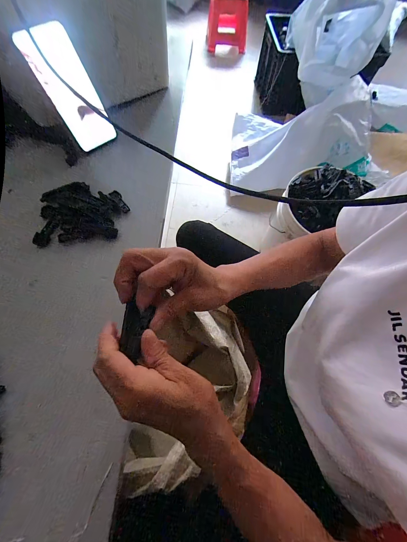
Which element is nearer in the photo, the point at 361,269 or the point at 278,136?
the point at 361,269

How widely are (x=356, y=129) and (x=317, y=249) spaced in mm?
1064

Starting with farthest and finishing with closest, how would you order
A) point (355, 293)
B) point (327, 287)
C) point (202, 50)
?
point (202, 50), point (327, 287), point (355, 293)

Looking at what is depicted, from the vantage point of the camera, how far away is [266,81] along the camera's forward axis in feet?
3.885

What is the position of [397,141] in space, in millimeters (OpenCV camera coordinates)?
(1027, -689, 1116)

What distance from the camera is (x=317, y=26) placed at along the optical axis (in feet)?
2.601

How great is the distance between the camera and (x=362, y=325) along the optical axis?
0.224m

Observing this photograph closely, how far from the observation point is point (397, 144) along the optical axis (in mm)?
1099

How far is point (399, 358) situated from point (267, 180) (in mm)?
1058

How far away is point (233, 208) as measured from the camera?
104.1 centimetres

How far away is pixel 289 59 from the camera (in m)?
1.116

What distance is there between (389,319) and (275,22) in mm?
1631

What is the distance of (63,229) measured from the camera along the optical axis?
1.157 ft

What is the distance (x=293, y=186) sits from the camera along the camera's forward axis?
0.668 m

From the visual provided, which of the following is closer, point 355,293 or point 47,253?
point 355,293

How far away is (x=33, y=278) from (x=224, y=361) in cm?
34.5

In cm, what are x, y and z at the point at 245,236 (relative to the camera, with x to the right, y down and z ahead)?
(19.3, -15.7, 99.4)

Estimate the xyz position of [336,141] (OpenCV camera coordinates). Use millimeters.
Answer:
(634, -618, 1014)

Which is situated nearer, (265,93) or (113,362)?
(113,362)

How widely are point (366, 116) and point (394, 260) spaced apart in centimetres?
117.8

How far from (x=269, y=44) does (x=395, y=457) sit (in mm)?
1689

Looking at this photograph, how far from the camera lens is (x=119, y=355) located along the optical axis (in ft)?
0.644

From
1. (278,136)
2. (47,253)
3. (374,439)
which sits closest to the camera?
(374,439)
